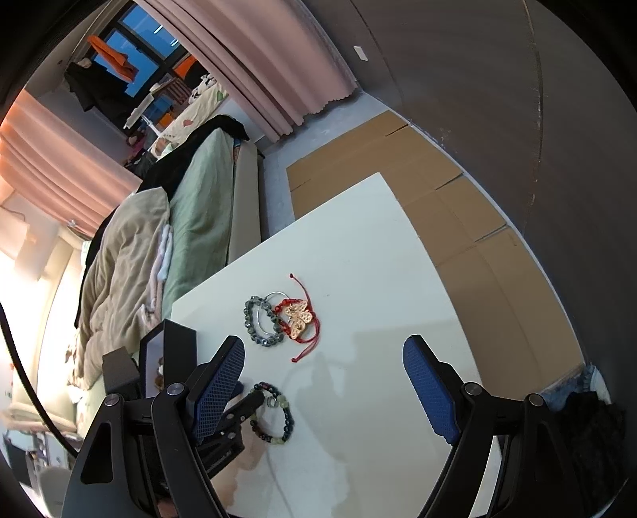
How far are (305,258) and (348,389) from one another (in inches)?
6.09

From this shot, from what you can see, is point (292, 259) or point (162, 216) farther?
point (162, 216)

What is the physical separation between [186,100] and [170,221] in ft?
6.082

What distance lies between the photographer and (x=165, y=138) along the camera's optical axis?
1.300 meters

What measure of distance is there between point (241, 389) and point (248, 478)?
4.41 inches

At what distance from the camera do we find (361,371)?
19.6 centimetres

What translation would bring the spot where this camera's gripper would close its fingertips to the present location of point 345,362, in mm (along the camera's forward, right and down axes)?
(78, 20, 42)

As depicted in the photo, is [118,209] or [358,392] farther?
[118,209]

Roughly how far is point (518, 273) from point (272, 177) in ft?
4.281

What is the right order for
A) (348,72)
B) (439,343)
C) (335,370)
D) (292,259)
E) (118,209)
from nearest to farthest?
(439,343), (335,370), (292,259), (118,209), (348,72)

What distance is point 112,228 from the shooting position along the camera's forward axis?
599 millimetres

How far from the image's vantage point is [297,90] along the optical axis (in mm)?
1212

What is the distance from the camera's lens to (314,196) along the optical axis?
3.483 feet

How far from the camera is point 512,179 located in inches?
17.55

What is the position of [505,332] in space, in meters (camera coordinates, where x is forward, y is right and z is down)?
(0.464, 0.447, 0.143)

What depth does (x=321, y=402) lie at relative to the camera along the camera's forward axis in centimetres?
20.2

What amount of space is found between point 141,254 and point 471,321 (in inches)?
35.69

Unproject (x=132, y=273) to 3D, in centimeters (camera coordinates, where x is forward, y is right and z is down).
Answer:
(52.1, -51.3, -0.1)

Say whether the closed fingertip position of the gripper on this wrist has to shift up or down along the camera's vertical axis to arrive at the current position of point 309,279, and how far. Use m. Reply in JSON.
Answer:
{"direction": "up", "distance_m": 0.030}

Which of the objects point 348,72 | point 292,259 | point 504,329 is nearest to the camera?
point 292,259

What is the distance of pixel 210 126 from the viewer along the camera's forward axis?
3.373ft

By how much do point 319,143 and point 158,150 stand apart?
1207 mm

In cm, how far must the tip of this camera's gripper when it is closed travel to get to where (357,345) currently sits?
8.9

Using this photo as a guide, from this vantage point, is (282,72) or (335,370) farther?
(282,72)

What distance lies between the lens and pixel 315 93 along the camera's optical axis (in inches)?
49.88

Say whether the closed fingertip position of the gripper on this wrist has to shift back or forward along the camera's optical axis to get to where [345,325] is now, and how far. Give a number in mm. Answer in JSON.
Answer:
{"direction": "forward", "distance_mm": 94}

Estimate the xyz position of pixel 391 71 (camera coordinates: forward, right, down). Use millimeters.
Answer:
(720, 285, -827)
